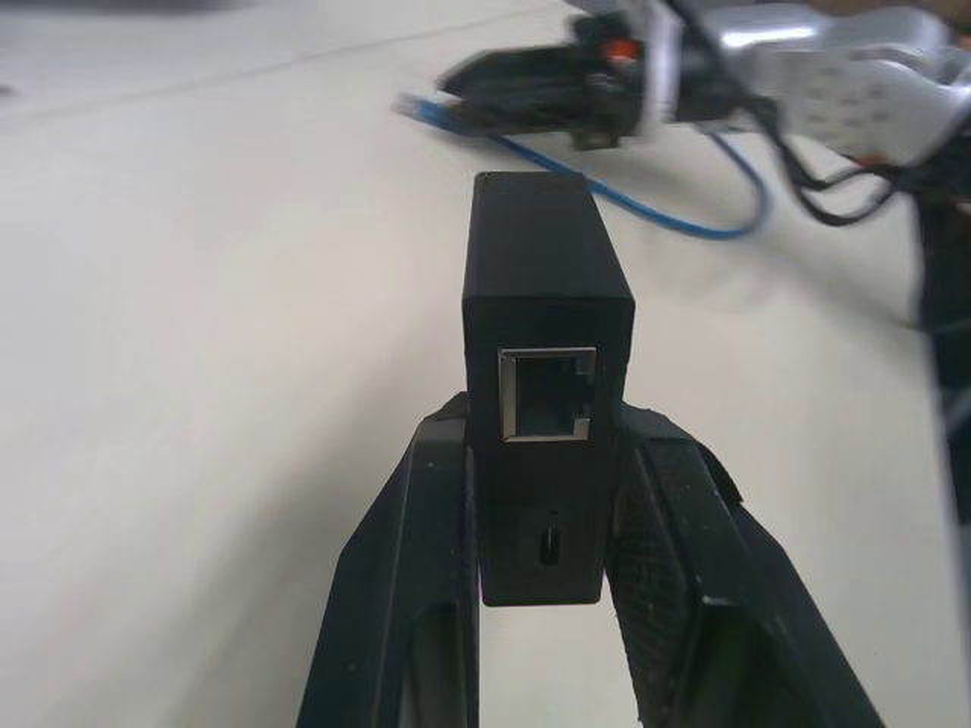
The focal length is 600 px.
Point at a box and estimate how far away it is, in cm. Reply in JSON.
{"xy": [546, 393], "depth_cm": 7.4}
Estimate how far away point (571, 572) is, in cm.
8.8
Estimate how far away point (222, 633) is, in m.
0.149
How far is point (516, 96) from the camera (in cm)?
31.0
